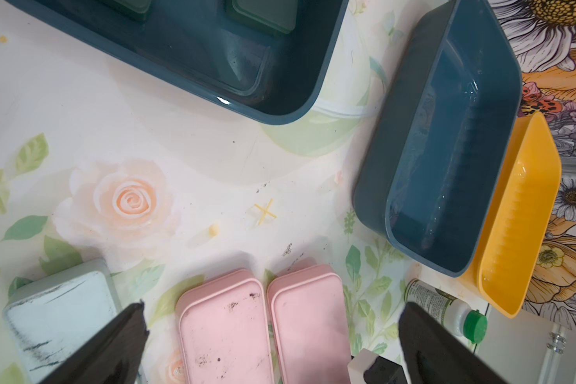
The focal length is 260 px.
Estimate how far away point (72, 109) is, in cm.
20.7
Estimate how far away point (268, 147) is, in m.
0.296
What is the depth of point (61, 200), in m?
0.210
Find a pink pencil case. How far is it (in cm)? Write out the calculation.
Position in the image: (222, 320)
Edge pixels: (182, 352), (269, 339)
Span in the image = √((269 − 182)² + (352 − 339)²) = 88 px
Actual span ≈ 8.9 cm
Distance from the camera = focal length × actual span / span in the image = 260 × 8.9 / 88 = 26.3 cm
